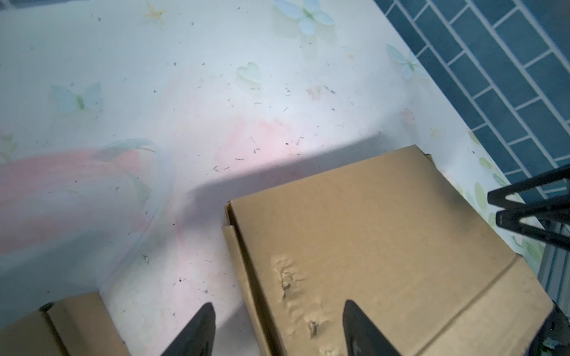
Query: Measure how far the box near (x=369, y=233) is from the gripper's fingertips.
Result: 13.3 cm
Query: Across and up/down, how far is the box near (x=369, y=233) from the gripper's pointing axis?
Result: right: 9.0 cm, down: 2.9 cm
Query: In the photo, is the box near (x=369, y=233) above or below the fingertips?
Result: above
